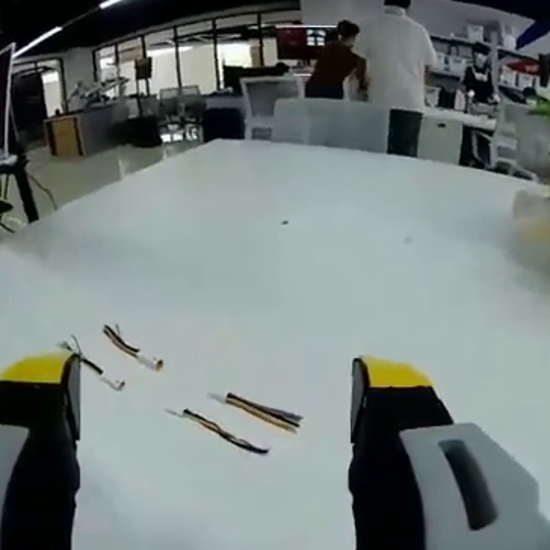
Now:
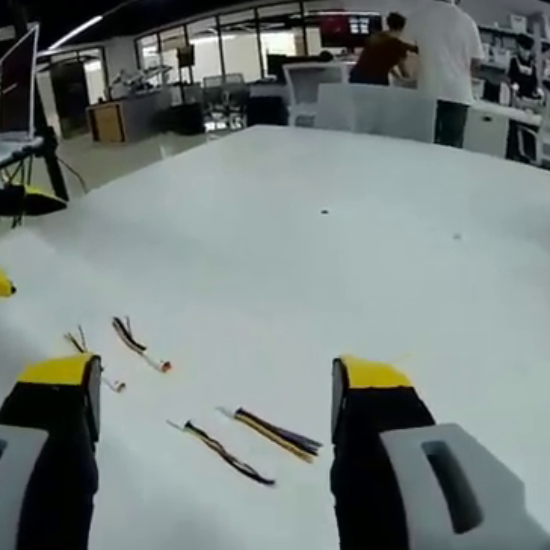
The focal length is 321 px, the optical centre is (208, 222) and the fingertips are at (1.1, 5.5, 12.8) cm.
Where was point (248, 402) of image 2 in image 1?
[234, 389]
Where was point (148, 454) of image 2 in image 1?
[154, 439]
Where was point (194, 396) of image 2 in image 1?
[188, 387]
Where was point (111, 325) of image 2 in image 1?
[102, 332]
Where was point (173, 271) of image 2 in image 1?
[152, 280]
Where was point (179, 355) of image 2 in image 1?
[169, 353]
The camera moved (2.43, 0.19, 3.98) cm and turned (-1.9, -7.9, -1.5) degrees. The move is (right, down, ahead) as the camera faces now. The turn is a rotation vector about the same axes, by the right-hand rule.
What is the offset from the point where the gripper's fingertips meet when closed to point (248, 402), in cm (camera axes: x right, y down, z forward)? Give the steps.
Same point in image 1: (234, 389)
Lens distortion: too large to triangulate
Depth by eye ≈ 21.2 cm
Right of the camera ≈ 2.9 cm
Down from the camera ≈ 13.6 cm
Offset = (right, down, depth) - fingertips = (2.9, 13.6, 21.2) - (1.1, 5.5, 12.8) = (1.8, 8.1, 8.4) cm
Between the fingers? no
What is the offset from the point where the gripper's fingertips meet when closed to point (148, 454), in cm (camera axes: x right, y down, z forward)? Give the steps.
Same point in image 1: (154, 439)
Lens distortion: large, but it mostly cancels out here
Without the rotation = (154, 439) rotated by (1.9, 7.9, 1.5) degrees = (194, 420)
Disparity in x = 194 - 148 = 46 px
Pixels from centre = 194 - 208 = -14 px
Depth = (focal length * move right - pixels from centre * move ahead) / disparity = (321 * 2.43 - (-14) * 3.98) / 46 = (780.03 - (-55.72)) / 46 = 835.75 / 46 = 18.2 cm
Right of the camera ≈ -4.3 cm
Down from the camera ≈ 16.6 cm
Offset = (right, down, depth) - fingertips = (-4.3, 16.6, 18.2) - (1.1, 5.5, 12.8) = (-5.4, 11.1, 5.4) cm
Between the fingers? no
